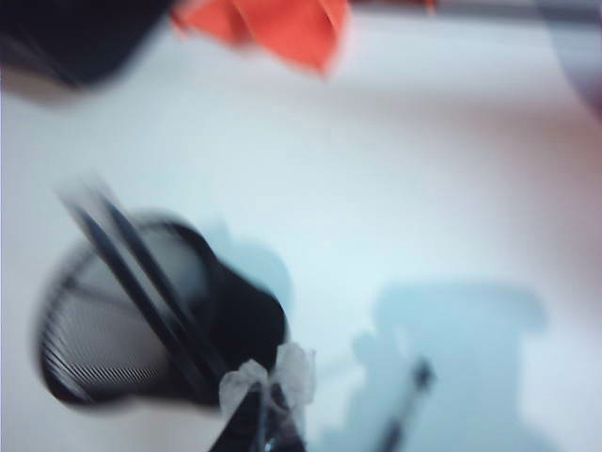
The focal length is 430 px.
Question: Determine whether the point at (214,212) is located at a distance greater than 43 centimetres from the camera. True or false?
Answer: false

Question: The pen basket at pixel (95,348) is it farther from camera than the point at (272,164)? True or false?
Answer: false

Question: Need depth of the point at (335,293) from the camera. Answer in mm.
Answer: The point at (335,293) sits about 259 millimetres away.

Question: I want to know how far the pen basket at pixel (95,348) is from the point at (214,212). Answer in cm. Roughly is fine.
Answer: My estimate is 15 centimetres.

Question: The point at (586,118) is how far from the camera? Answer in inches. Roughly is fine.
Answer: I'd estimate 10 inches.

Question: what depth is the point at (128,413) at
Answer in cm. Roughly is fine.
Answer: 27 centimetres or so.

